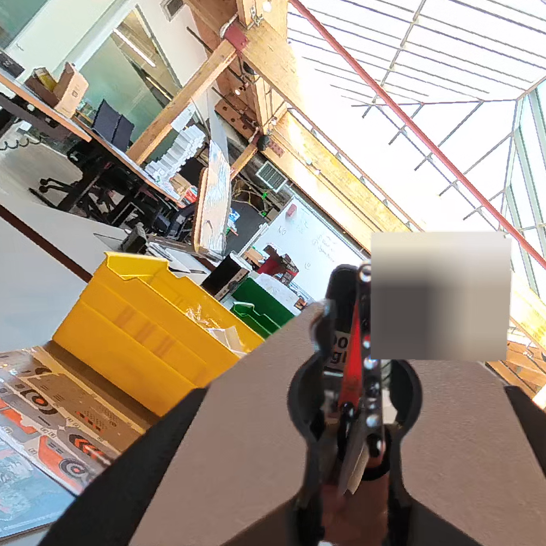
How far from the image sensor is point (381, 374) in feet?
0.50

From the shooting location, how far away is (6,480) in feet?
0.90

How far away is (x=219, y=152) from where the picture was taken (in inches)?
57.54

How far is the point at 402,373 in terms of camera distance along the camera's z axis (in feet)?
0.31

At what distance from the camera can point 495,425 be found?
0.07 m

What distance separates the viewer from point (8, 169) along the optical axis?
4695 mm

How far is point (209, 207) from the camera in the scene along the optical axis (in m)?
1.37

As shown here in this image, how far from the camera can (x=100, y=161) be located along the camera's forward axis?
458.0 centimetres

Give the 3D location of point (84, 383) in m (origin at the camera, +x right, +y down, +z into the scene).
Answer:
(-0.165, 0.108, 0.436)

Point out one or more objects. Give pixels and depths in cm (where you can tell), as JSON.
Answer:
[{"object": "sticker sheet", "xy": [37, 401], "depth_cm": 36.2}, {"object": "green bin", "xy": [263, 308]}, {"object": "yellow bin", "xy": [145, 322], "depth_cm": 46.0}]
